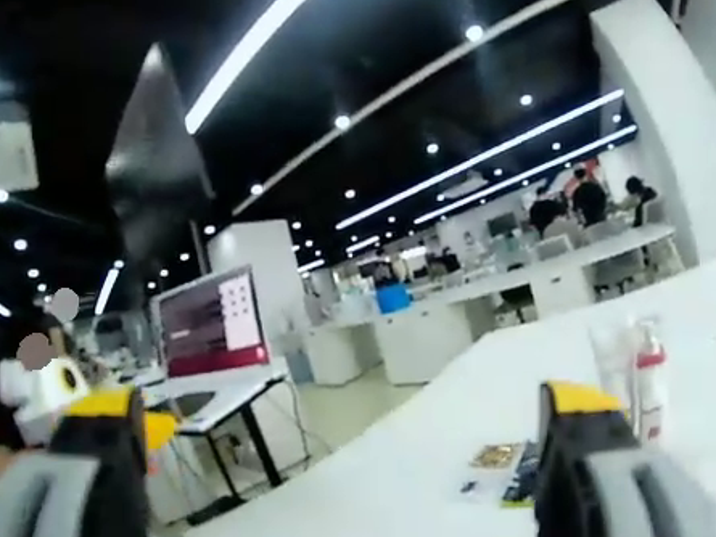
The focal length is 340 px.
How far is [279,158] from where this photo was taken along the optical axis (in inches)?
150.74

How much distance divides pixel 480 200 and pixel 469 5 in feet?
13.005

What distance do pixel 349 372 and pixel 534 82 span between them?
4.212 meters

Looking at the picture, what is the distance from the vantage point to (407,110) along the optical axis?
11.700 feet

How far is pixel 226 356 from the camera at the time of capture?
0.673 meters

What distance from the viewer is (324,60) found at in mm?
2428

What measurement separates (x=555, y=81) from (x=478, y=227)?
285.4 cm

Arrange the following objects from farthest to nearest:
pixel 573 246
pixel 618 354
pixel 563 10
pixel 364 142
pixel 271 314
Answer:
pixel 271 314 > pixel 364 142 > pixel 573 246 > pixel 563 10 > pixel 618 354

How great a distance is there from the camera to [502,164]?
542.9cm

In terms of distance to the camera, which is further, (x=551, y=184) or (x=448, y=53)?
(x=551, y=184)

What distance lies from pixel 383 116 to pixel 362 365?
117.24 inches

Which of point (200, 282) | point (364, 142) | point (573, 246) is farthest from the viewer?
point (364, 142)

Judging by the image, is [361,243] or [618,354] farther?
[361,243]

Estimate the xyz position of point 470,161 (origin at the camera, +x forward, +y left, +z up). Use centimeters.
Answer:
(523.1, -190.8, 176.0)

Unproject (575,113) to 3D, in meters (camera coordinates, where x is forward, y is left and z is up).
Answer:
(3.858, -3.283, 2.212)

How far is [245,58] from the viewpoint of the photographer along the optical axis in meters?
1.697

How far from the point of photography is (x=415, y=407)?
736 millimetres

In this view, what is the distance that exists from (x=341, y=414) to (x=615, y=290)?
9.071ft

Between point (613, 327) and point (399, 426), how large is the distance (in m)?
0.484

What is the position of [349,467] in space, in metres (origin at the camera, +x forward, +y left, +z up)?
(0.526, 0.010, -0.355)

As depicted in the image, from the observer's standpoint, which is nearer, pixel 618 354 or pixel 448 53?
pixel 618 354

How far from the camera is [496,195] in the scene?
18.332ft

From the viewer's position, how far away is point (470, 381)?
2.562ft
